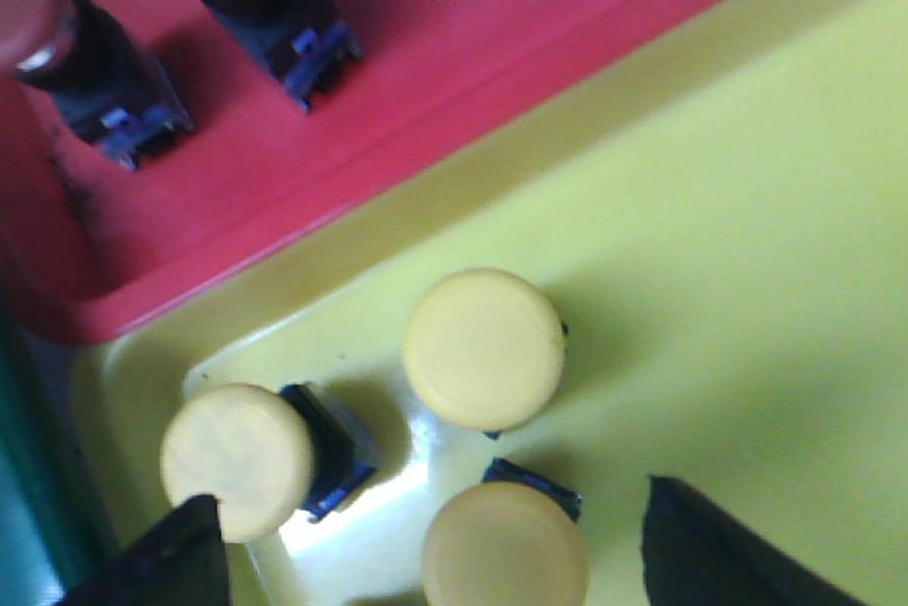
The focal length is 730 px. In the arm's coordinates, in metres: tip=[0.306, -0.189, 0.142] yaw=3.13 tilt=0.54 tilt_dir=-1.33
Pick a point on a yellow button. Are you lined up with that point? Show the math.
Yellow button: pixel (503, 554)
Going straight down, the gripper lands at: (480, 519)
Error right in the image: about 0.005 m
Error up in the image: about -0.008 m
Image right, in the arm's axes = (cos(yaw), sin(yaw)) = (cos(3.13), sin(3.13)) = (-1.000, 0.012)
Image up, in the arm's axes = (-sin(yaw), cos(yaw)) = (-0.012, -1.000)
Move = error right * image right + error up * image up = 0.005 * (-1.000, 0.012) + (-0.008) * (-0.012, -1.000) = (-0.005, 0.008) m
New position = tip + move = (0.306, -0.189) + (-0.005, 0.008) = (0.301, -0.181) m
Length of the move = sqrt((-0.005)^2 + 0.008^2) = 0.009 m
Lined up (within 0.02 m)? 0.009 < 0.02, so yes
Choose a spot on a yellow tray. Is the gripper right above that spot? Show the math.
Yellow tray: pixel (706, 202)
Going straight down, the gripper lands at: (480, 519)
Error right in the image: about 0.071 m
Error up in the image: about 0.096 m
Image right, in the arm's axes = (cos(yaw), sin(yaw)) = (cos(3.13), sin(3.13)) = (-1.000, 0.012)
Image up, in the arm's axes = (-sin(yaw), cos(yaw)) = (-0.012, -1.000)
Move = error right * image right + error up * image up = 0.071 * (-1.000, 0.012) + 0.096 * (-0.012, -1.000) = (-0.072, -0.095) m
New position = tip + move = (0.306, -0.189) + (-0.072, -0.095) = (0.234, -0.284) m
Length of the move = sqrt((-0.072)^2 + (-0.095)^2) = 0.119 m
Lined up (within 0.02 m)? 0.119 >= 0.02, so no
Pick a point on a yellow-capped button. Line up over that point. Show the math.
Yellow-capped button: pixel (483, 352)
Going straight down, the gripper lands at: (480, 519)
Error right in the image: about 0.003 m
Error up in the image: about 0.038 m
Image right, in the arm's axes = (cos(yaw), sin(yaw)) = (cos(3.13), sin(3.13)) = (-1.000, 0.012)
Image up, in the arm's axes = (-sin(yaw), cos(yaw)) = (-0.012, -1.000)
Move = error right * image right + error up * image up = 0.003 * (-1.000, 0.012) + 0.038 * (-0.012, -1.000) = (-0.003, -0.038) m
New position = tip + move = (0.306, -0.189) + (-0.003, -0.038) = (0.303, -0.227) m
Length of the move = sqrt((-0.003)^2 + (-0.038)^2) = 0.038 m
Already lined up (within 0.02 m)? 0.038 >= 0.02, so no
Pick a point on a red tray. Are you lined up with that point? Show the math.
Red tray: pixel (97, 246)
Going straight down, the gripper lands at: (480, 519)
Error right in the image: about -0.144 m
Error up in the image: about 0.094 m
Image right, in the arm's axes = (cos(yaw), sin(yaw)) = (cos(3.13), sin(3.13)) = (-1.000, 0.012)
Image up, in the arm's axes = (-sin(yaw), cos(yaw)) = (-0.012, -1.000)
Move = error right * image right + error up * image up = -0.144 * (-1.000, 0.012) + 0.094 * (-0.012, -1.000) = (0.143, -0.096) m
New position = tip + move = (0.306, -0.189) + (0.143, -0.096) = (0.449, -0.285) m
Length of the move = sqrt(0.143^2 + (-0.096)^2) = 0.172 m
Lined up (within 0.02 m)? 0.172 >= 0.02, so no
